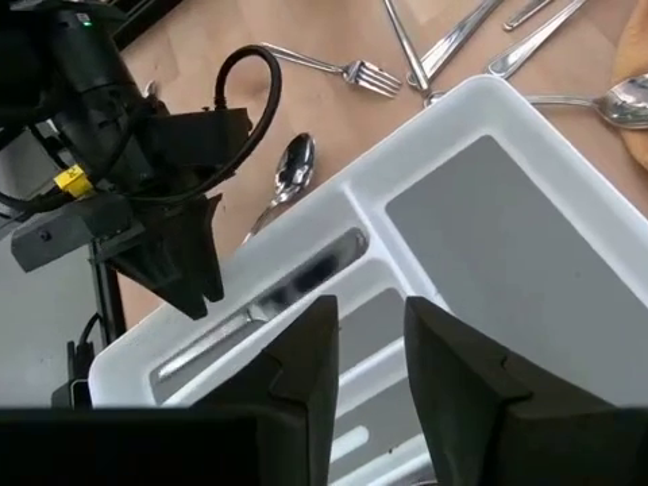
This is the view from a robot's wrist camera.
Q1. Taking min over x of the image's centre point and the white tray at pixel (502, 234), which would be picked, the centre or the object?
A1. the centre

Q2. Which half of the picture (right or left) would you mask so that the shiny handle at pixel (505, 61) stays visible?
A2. left

